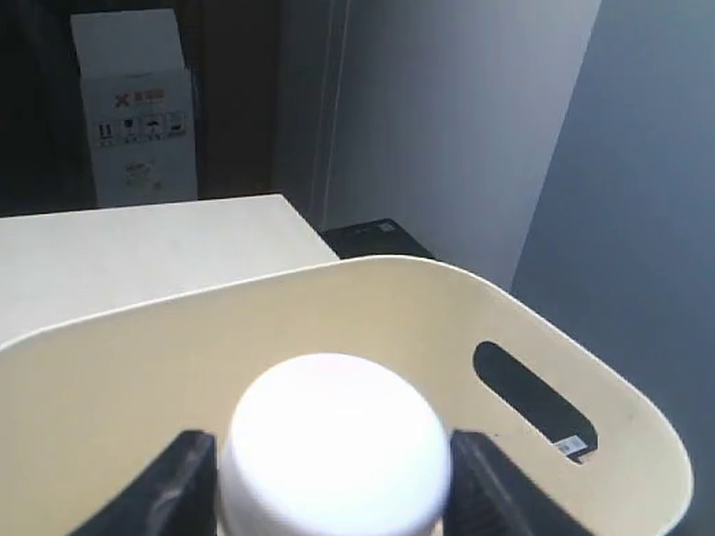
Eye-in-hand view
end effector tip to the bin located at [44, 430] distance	190 millimetres
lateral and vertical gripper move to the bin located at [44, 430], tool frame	115 millimetres to the left, then 71 millimetres down
